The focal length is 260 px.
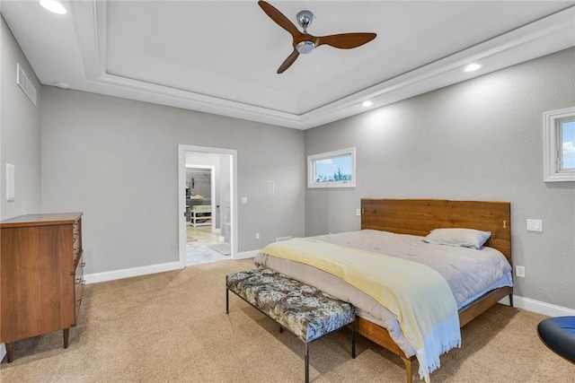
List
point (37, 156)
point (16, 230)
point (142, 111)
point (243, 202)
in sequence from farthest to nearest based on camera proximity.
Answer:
1. point (243, 202)
2. point (142, 111)
3. point (37, 156)
4. point (16, 230)

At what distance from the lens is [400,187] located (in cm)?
409

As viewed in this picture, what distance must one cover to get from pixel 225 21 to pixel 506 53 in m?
2.92

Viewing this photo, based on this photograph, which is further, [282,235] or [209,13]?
[282,235]

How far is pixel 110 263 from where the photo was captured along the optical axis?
381cm

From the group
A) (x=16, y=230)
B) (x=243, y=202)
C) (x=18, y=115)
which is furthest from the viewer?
(x=243, y=202)

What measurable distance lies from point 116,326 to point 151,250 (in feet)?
5.74

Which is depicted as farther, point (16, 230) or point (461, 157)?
point (461, 157)

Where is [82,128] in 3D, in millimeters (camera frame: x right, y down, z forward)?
(-2848, -873, 3648)

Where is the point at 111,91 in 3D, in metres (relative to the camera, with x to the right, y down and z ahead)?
(-2.45, -1.40, 3.67)

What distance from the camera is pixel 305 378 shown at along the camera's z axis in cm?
170

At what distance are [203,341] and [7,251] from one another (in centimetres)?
159

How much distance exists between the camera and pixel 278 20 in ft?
7.04

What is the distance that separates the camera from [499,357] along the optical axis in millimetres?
2012

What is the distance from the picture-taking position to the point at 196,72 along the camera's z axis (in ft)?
12.4

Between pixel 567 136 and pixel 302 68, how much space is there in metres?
3.09

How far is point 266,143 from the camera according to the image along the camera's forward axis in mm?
5406

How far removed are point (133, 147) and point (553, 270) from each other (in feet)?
17.9

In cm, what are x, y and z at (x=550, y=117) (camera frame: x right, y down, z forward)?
(269, -76, 269)

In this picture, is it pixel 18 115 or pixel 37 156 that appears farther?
pixel 37 156

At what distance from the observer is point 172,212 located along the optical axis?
171 inches

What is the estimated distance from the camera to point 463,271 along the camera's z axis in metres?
2.22

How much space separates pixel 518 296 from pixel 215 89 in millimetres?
4778
